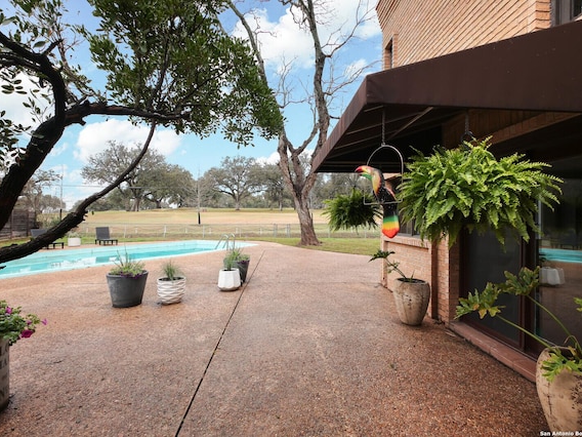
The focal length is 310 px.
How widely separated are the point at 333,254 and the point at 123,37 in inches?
456

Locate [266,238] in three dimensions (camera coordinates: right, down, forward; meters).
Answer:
(-1.69, 1.44, 22.09)

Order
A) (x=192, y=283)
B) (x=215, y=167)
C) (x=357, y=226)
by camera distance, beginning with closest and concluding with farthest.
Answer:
(x=357, y=226)
(x=192, y=283)
(x=215, y=167)

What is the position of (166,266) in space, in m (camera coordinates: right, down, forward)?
(-2.53, 0.97, 6.35)

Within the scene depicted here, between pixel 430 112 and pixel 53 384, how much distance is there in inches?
194

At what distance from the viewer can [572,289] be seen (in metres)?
3.01

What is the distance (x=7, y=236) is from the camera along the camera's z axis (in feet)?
55.5

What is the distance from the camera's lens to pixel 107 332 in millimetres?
4641

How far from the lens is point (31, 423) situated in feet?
8.58

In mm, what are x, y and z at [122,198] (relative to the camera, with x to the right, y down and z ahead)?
(-31860, -3779, 59221)

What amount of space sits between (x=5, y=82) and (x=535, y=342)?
569 centimetres

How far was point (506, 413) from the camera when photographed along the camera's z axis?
101 inches

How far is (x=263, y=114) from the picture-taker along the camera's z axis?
4442 millimetres

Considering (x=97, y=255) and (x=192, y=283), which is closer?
(x=192, y=283)

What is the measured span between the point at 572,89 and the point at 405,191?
1.24 m

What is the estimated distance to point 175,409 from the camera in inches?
108

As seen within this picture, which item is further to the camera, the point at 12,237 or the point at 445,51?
the point at 12,237

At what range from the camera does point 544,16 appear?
10.1ft

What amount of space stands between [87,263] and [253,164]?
4837 centimetres

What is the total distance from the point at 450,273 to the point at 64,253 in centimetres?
1579

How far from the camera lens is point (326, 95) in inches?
666

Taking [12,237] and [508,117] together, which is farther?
[12,237]

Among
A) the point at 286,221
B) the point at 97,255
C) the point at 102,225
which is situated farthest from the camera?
the point at 286,221
